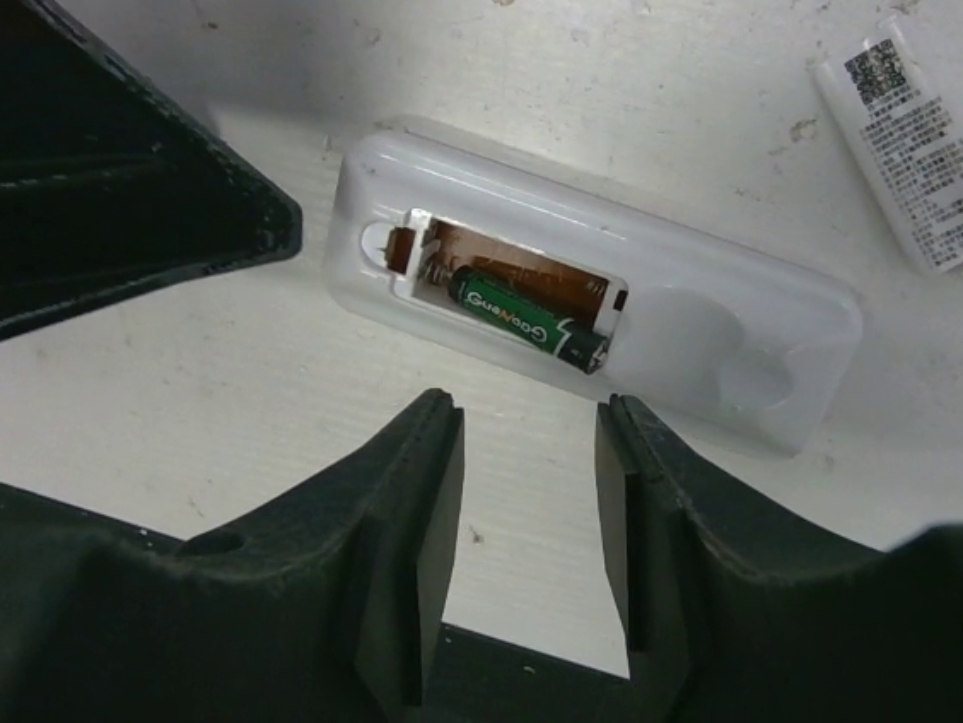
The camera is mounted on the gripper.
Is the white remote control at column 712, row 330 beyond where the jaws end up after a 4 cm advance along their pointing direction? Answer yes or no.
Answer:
no
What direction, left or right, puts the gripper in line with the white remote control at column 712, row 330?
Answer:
right
